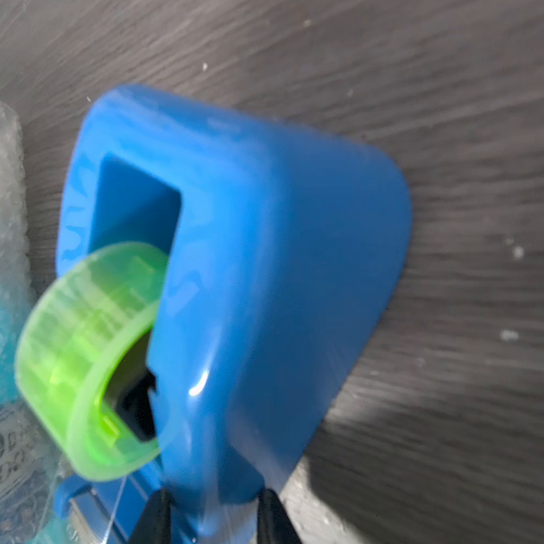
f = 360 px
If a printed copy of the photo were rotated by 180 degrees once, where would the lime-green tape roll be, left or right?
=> right
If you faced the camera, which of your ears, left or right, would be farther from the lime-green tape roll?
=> left
